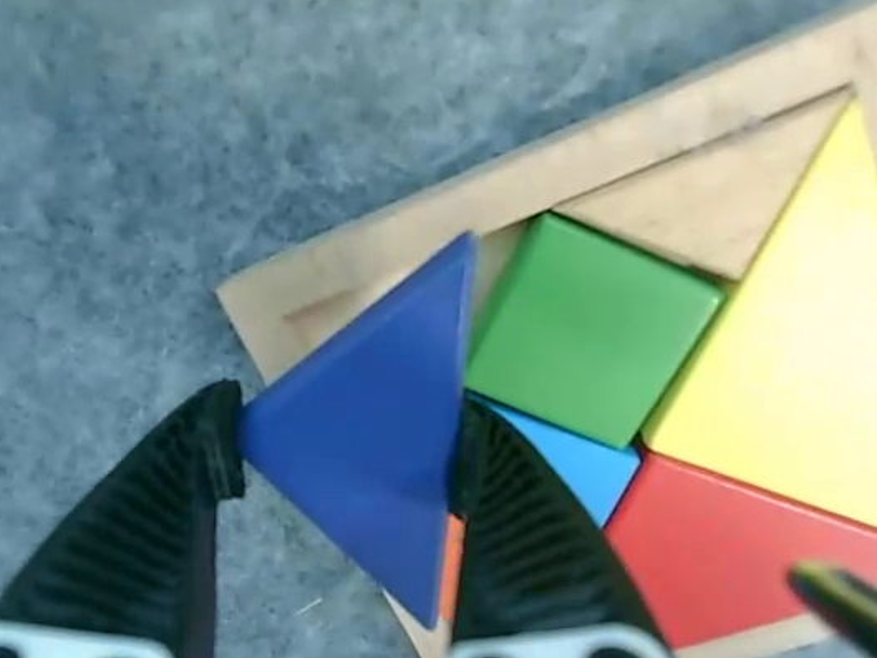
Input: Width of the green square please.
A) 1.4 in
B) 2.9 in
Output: A) 1.4 in
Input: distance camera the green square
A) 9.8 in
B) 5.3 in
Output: B) 5.3 in
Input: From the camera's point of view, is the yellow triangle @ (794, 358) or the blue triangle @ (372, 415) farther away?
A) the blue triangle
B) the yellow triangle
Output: B) the yellow triangle
